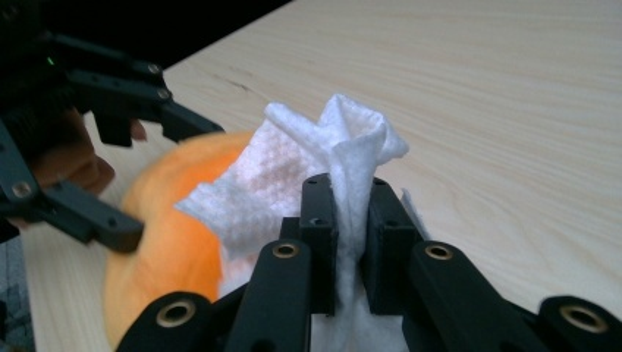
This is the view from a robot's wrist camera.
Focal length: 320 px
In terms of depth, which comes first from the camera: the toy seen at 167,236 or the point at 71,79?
the toy seen at 167,236
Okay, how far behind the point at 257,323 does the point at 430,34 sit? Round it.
approximately 32 centimetres
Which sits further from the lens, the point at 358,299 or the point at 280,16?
the point at 280,16
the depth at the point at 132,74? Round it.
approximately 18 centimetres
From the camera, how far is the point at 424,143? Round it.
approximately 25 centimetres
